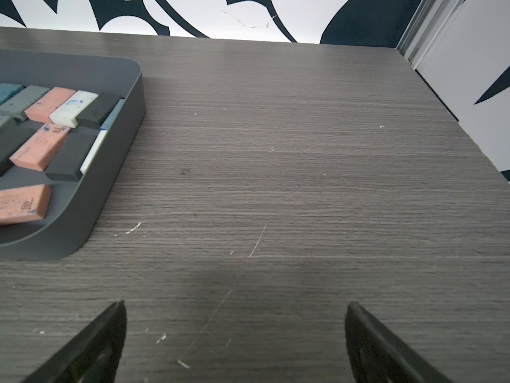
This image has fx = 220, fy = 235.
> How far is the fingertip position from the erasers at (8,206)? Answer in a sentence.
It measures 7.2 in.
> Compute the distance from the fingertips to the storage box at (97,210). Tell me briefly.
approx 5.3 in
